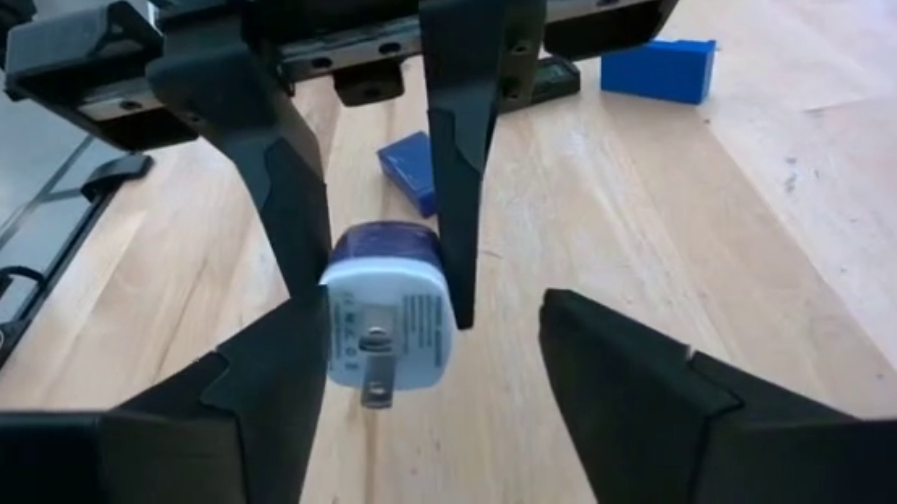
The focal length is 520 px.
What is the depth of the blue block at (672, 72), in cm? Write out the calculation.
Physical size: about 6.3 cm
Opposite edges: (602, 72), (711, 72)
Size in the image = 711 - 602 = 109 px
Depth = focal length * physical size / size in the image = 520 * 6.3 / 109 = 30.1 cm
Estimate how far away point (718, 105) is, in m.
0.307
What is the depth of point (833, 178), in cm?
24.6
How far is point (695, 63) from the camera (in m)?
0.298
